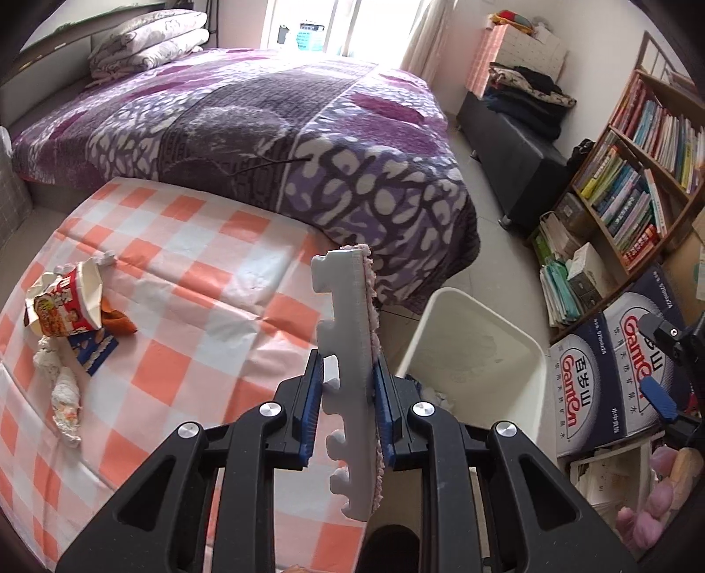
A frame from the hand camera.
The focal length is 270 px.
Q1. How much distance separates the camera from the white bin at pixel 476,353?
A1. 41.1 centimeters.

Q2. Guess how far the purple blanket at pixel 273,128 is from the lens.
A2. 35.7 centimeters.

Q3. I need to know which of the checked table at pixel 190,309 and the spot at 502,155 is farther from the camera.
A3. The spot at 502,155.

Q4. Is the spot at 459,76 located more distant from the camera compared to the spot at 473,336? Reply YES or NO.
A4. YES.

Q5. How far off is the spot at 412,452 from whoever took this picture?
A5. 6.2 centimeters.

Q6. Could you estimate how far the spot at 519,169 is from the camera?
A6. 85.3 centimeters.

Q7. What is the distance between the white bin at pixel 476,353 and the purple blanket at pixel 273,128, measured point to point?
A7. 49.0 centimeters.

